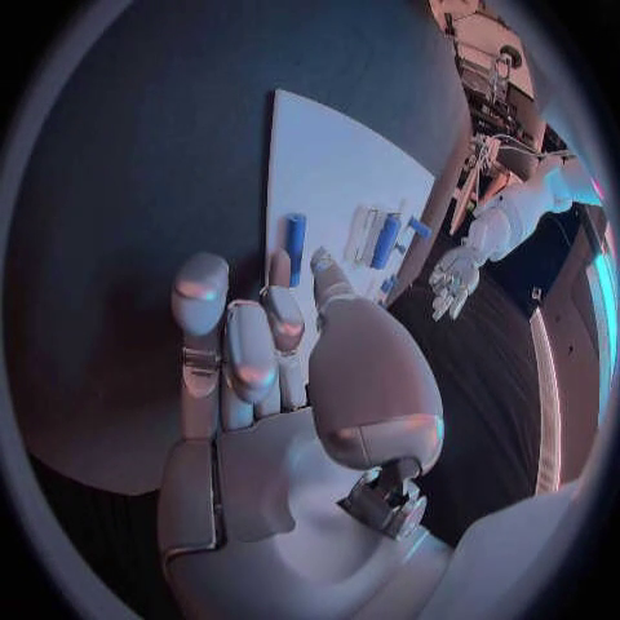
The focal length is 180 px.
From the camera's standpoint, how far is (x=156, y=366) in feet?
0.40

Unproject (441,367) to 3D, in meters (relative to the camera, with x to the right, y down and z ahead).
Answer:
(0.815, 0.279, 0.854)

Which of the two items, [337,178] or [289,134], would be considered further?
[337,178]

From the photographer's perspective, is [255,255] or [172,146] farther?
[255,255]

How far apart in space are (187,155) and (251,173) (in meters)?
0.04

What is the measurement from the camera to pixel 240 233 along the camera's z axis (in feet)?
0.39

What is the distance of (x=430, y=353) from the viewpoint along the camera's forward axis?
0.90m

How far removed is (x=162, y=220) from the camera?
0.252ft

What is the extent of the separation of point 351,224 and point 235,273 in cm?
13.7

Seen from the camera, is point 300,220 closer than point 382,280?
Yes

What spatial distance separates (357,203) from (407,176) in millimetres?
128

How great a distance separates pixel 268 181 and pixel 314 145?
0.04 metres

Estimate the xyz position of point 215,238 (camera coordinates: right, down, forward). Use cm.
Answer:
(-6.3, -3.9, 10.7)

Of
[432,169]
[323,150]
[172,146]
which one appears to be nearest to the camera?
[172,146]

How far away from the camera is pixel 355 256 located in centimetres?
21.6

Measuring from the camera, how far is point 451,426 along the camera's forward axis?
2.181ft

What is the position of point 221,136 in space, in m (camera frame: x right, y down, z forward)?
(-0.049, -0.079, 0.074)

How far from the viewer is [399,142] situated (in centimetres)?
16.4

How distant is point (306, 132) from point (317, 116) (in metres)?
0.01

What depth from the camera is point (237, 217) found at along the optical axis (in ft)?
0.36

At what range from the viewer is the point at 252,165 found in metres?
0.10

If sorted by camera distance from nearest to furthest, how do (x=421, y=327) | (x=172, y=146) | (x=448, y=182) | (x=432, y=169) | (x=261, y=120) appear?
(x=172, y=146) < (x=261, y=120) < (x=432, y=169) < (x=448, y=182) < (x=421, y=327)

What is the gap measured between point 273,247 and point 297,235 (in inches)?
0.93
